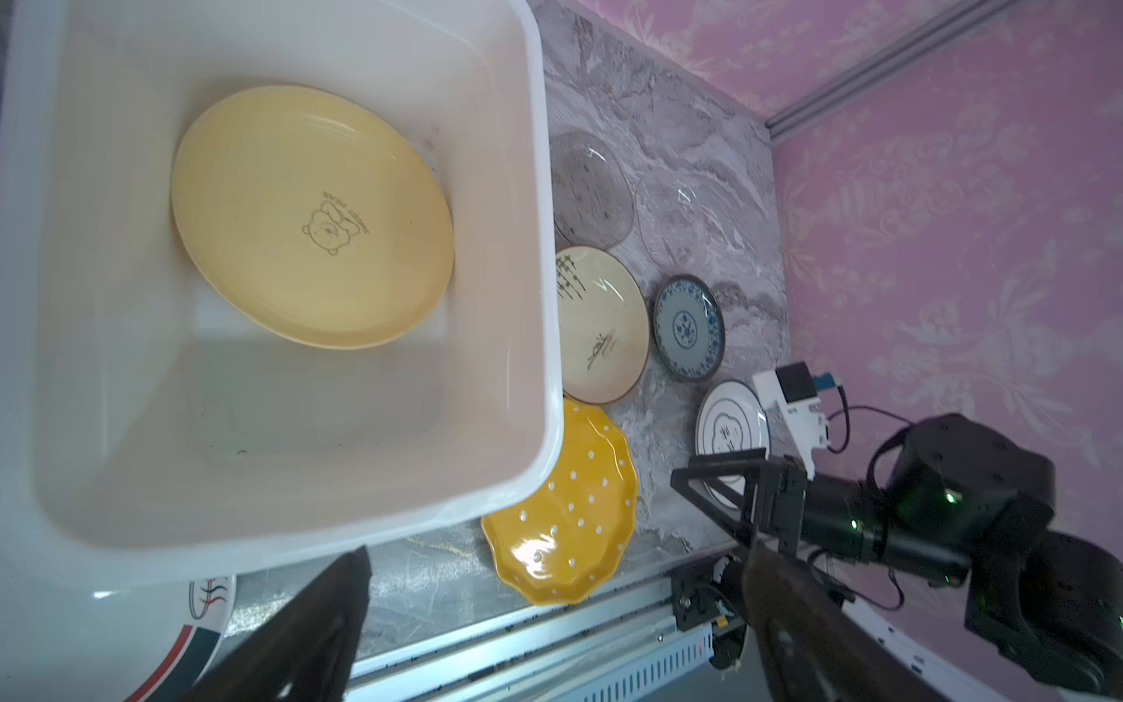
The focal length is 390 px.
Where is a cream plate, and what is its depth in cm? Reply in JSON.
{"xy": [602, 310], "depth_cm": 50.6}
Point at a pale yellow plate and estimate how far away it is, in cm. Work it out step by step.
Pixel: (313, 220)
Edge pixels: (228, 301), (397, 132)
Size in the image = √((397 - 228)² + (301 - 132)²) = 239 px
Physical size ≈ 18.4 cm
Distance = focal length × physical size / size in the image = 390 × 18.4 / 239 = 30.0 cm
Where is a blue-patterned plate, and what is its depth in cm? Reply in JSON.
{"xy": [688, 323], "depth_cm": 59.3}
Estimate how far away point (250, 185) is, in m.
0.293
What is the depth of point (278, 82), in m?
0.311
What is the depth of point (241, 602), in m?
0.291
